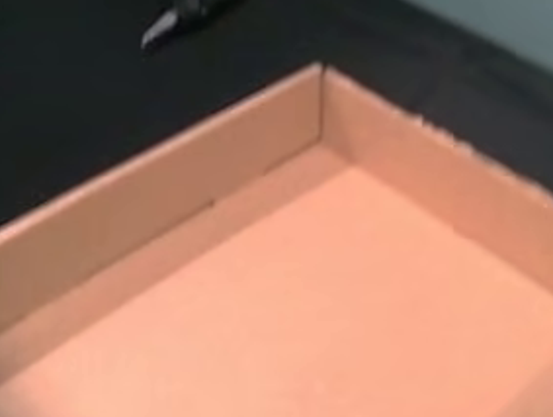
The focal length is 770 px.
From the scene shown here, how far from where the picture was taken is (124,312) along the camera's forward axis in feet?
0.970

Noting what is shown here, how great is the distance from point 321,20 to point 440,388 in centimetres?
25.7

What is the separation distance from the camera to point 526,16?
2.463 ft

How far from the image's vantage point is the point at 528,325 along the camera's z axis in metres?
0.292

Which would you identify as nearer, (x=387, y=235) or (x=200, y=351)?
(x=200, y=351)

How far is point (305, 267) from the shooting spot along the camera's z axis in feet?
1.028

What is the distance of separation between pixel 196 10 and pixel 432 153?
0.189 m

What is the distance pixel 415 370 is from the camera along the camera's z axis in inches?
10.88

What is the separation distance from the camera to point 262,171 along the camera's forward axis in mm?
352

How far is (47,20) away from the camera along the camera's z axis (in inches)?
18.10

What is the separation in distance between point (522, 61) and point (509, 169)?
3.58 inches

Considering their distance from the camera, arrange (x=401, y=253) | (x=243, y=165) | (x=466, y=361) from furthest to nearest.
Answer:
(x=243, y=165), (x=401, y=253), (x=466, y=361)

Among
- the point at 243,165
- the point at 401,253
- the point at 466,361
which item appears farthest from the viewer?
the point at 243,165

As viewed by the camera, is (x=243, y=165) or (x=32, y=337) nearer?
(x=32, y=337)

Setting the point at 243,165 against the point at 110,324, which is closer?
the point at 110,324

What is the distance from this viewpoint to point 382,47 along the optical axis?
1.423 feet

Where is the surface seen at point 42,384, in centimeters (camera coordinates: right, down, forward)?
(-8.3, 6.3, 27.2)

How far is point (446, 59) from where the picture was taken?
1.391ft

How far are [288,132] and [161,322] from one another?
11.0 centimetres

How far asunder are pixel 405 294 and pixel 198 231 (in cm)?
9.0

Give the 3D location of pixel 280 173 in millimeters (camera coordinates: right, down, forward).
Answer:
(2, -16, 355)

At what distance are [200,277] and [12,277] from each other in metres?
0.072

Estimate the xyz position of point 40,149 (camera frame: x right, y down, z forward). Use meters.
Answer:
(-0.115, -0.028, 0.371)
